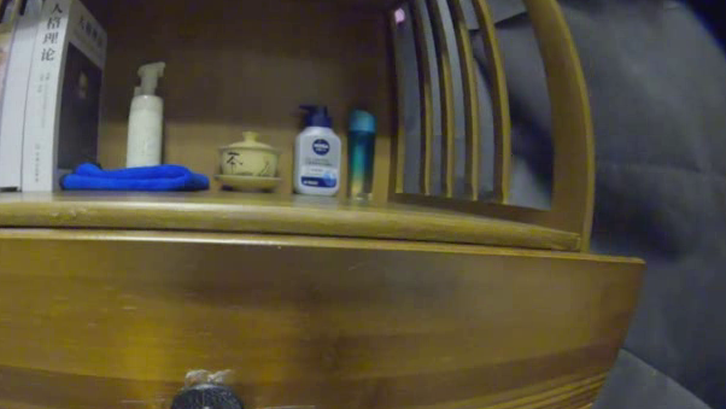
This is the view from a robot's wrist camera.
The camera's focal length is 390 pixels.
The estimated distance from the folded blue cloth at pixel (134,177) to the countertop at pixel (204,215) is 21.9cm.
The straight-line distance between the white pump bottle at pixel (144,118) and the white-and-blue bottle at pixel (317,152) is 21.9cm.
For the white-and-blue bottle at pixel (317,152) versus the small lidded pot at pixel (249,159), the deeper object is the white-and-blue bottle.
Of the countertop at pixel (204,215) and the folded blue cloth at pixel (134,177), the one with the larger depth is the folded blue cloth.
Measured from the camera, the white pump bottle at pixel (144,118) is 40.0cm away.
